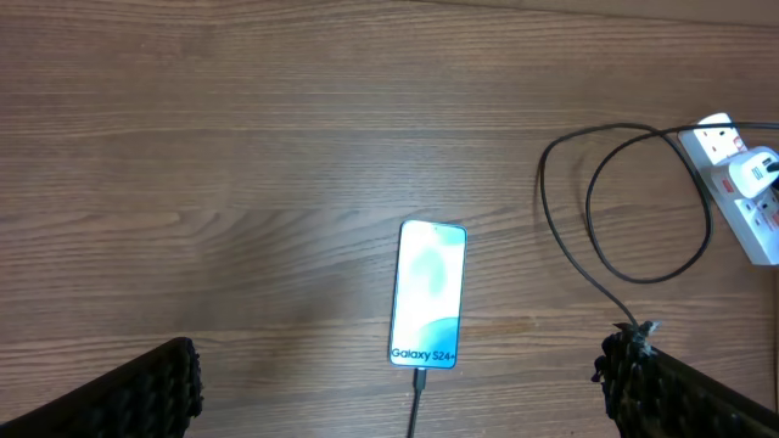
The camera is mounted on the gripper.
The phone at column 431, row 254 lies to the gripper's right.
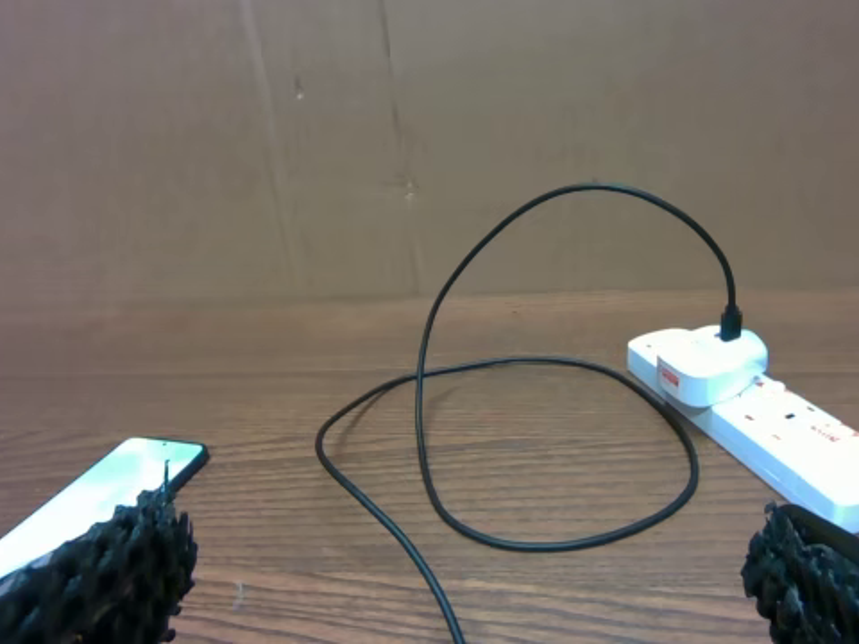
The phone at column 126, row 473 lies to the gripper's left.
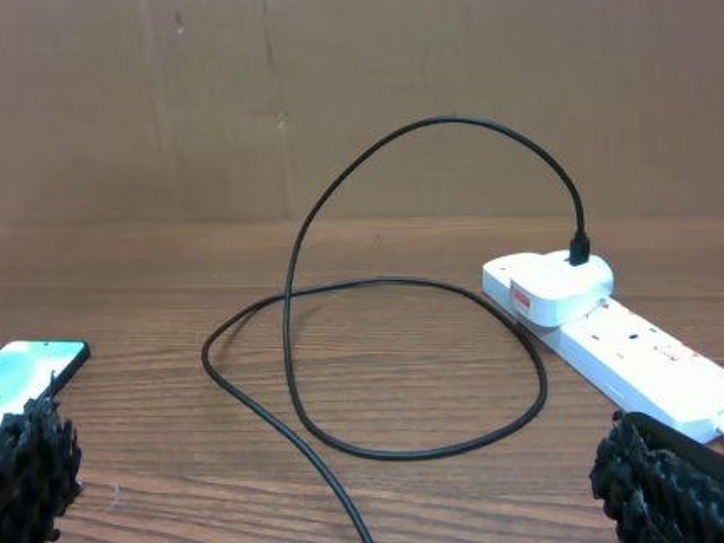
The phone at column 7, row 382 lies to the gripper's left.
